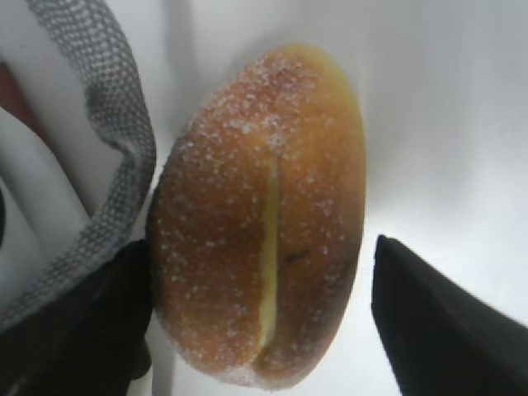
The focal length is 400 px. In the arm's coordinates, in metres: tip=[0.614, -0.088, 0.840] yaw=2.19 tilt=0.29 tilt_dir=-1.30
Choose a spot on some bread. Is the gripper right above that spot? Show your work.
Bread: at (256, 224)
Going straight down, the gripper lands at: (262, 267)
Error right in the picture ≈ 0.003 m
Error up in the picture ≈ 0.021 m
Picture right, in the arm's axes = (cos(yaw), sin(yaw)) = (cos(2.19), sin(2.19)) = (-0.580, 0.814)
Picture up, in the arm's axes = (-sin(yaw), cos(yaw)) = (-0.814, -0.580)
Move = error right × picture right + error up × picture up = 0.003 × (-0.580, 0.814) + 0.021 × (-0.814, -0.580) = (-0.019, -0.010) m
New position = tip + move = (0.614, -0.088) + (-0.019, -0.010) = (0.595, -0.098) m
Length of the move = √((-0.019)² + (-0.010)²) = 0.021 m
Lined up (within 0.02 m)? 0.021 ≥ 0.02, so no
